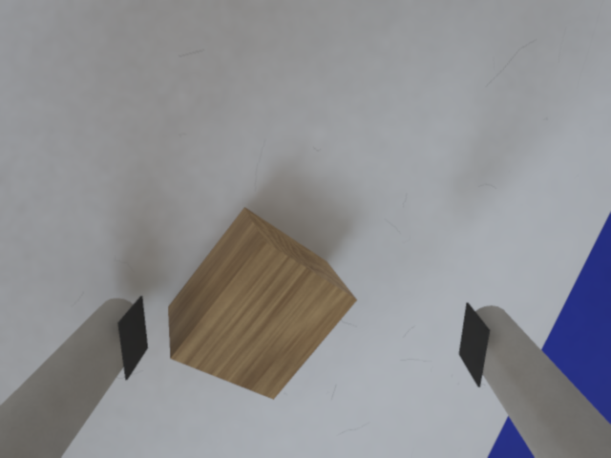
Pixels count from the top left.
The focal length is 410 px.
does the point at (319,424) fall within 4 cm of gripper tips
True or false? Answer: False.
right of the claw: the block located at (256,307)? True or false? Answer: False.
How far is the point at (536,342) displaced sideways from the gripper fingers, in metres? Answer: 0.133 m right.
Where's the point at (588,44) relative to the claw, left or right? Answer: Right.
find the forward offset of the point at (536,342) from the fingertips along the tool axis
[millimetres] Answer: 87 mm.
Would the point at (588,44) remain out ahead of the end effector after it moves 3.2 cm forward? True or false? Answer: True.
